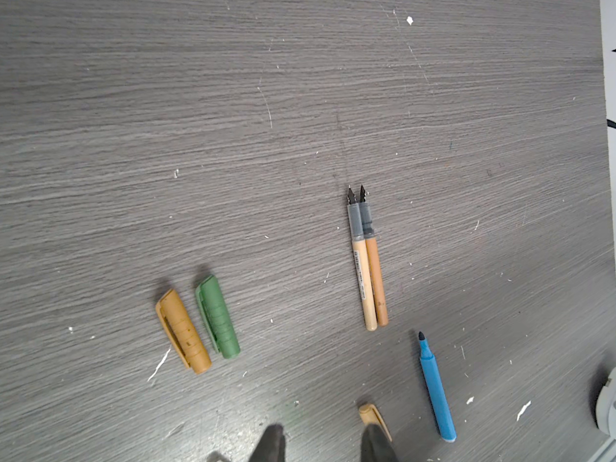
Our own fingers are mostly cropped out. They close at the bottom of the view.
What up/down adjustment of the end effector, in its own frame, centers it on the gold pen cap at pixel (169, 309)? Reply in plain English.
In the end effector's frame, the vertical correction needed to align with the gold pen cap at pixel (169, 309) is 0.04 meters down.
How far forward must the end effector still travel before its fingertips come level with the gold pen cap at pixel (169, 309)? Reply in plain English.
Roughly 0.12 meters ahead of the tips.
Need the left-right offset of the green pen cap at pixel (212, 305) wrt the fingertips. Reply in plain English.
0.07 meters to the left, approximately.
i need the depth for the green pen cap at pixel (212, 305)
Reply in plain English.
The camera is 0.23 meters from the green pen cap at pixel (212, 305).
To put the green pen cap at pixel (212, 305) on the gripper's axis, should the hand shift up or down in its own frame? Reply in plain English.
For pointing at the green pen cap at pixel (212, 305), the required vertical shift in the end effector's frame is down.
